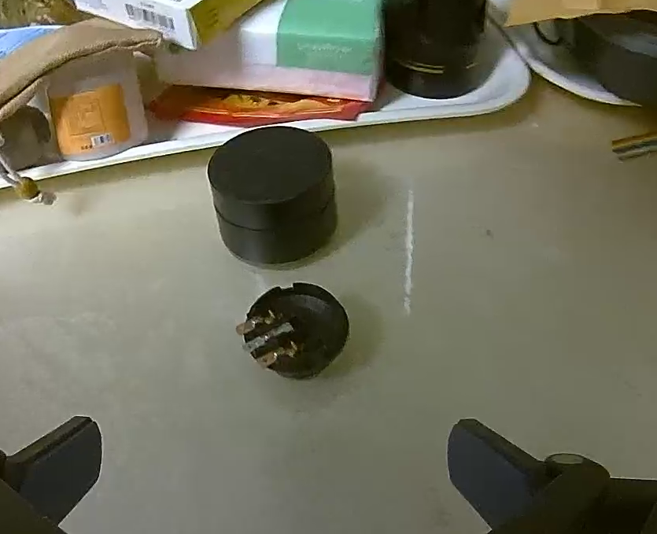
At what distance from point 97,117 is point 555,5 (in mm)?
265

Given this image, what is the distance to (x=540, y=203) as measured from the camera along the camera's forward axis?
29.8cm

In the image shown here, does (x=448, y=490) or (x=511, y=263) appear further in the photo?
(x=511, y=263)

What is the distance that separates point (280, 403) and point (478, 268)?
112 millimetres

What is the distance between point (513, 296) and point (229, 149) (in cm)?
14.8

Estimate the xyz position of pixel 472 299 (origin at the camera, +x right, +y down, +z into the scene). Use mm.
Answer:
(65, 14, 260)

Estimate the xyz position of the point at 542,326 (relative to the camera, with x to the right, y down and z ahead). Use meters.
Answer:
(0.095, 0.026, 0.248)

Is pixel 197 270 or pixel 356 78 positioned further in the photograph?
pixel 356 78

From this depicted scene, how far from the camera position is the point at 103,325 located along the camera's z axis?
25.8cm

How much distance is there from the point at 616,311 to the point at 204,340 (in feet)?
0.615

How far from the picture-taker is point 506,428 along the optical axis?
21.7cm

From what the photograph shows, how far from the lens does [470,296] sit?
0.260 m

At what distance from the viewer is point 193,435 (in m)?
0.220

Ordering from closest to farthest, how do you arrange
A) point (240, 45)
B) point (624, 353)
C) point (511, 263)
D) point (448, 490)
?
point (448, 490), point (624, 353), point (511, 263), point (240, 45)

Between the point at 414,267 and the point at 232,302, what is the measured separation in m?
0.085

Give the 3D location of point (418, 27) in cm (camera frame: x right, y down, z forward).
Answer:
(5.6, -14.2, 32.8)

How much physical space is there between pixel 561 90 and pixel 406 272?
0.201 metres

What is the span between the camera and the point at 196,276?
10.82 inches

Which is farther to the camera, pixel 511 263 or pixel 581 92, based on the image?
pixel 581 92

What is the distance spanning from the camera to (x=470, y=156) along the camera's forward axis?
12.81 inches

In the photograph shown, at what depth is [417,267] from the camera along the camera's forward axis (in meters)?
0.273

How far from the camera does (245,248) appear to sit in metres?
0.269

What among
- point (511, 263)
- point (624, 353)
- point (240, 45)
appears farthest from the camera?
point (240, 45)
